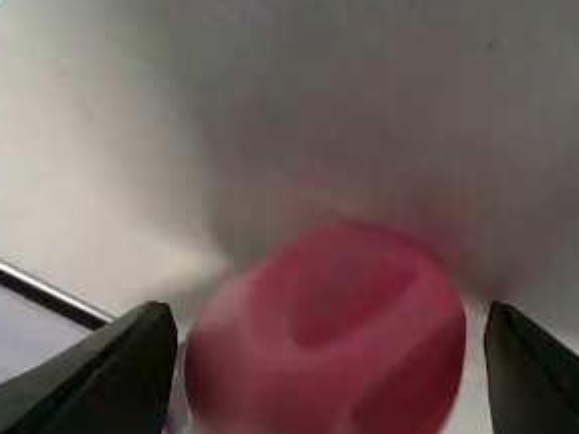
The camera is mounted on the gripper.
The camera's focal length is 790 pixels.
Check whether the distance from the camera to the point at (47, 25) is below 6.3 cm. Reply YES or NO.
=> NO
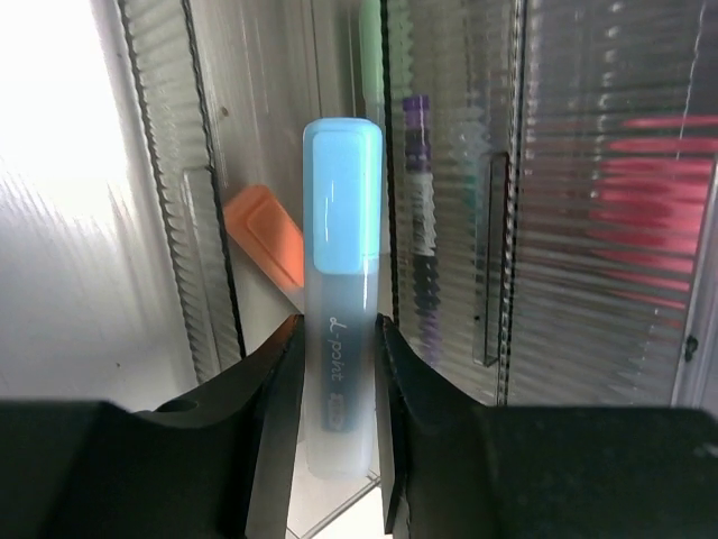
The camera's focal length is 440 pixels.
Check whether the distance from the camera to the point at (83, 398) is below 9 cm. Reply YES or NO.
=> NO
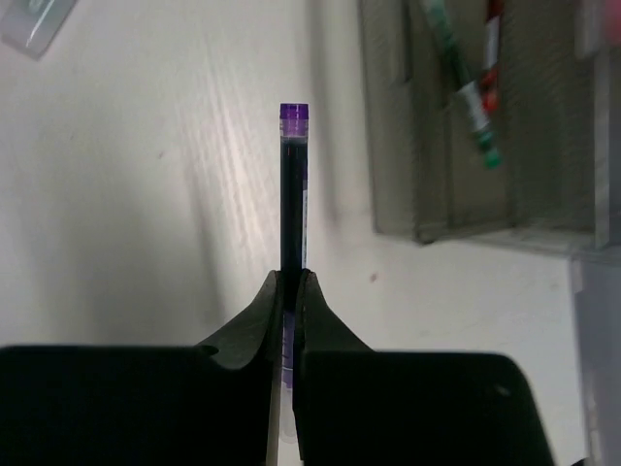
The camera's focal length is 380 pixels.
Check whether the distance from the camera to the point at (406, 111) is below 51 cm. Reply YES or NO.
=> YES
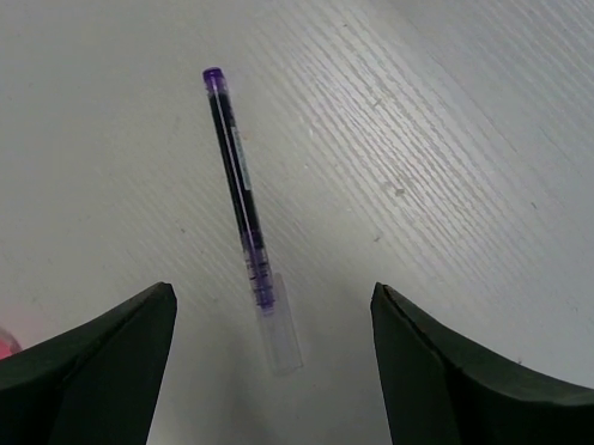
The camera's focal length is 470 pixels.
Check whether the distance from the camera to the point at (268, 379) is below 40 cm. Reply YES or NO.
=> YES
